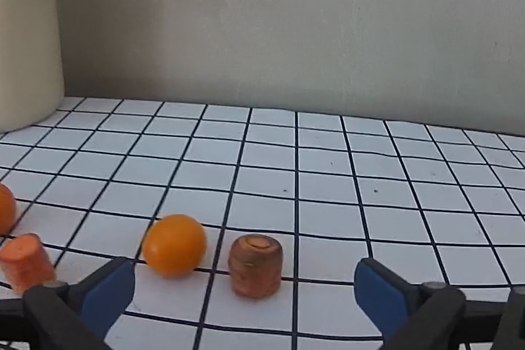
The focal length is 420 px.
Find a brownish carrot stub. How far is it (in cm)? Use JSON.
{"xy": [255, 267], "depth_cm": 20.6}
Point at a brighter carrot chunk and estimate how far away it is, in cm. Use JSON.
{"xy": [25, 262], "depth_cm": 19.7}
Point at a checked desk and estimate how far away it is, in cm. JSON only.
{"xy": [369, 176], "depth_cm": 33.0}
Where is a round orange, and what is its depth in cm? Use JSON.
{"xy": [174, 245], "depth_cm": 21.4}
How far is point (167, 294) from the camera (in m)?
0.22
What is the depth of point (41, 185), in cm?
29.7
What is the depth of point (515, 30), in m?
0.38
